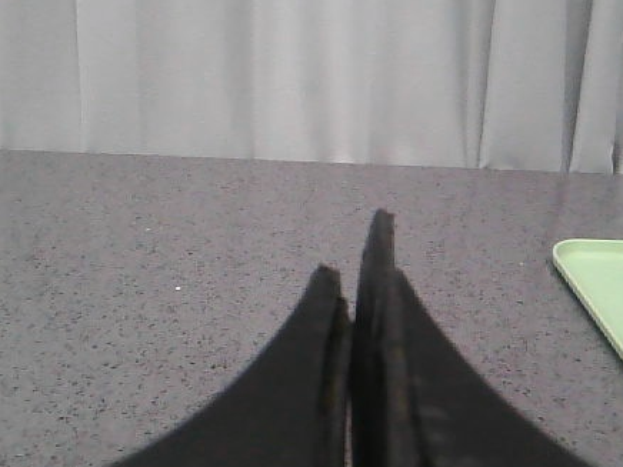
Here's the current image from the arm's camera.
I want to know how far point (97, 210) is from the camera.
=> It's about 25.6 in away.
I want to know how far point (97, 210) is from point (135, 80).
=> 6.6 in or so.
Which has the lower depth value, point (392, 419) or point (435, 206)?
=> Point (392, 419) is nearer the lens.
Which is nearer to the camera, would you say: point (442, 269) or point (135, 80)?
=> point (442, 269)
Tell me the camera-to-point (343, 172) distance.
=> Point (343, 172) sits about 30.3 in away.
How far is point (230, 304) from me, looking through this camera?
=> Roughly 20.5 in.
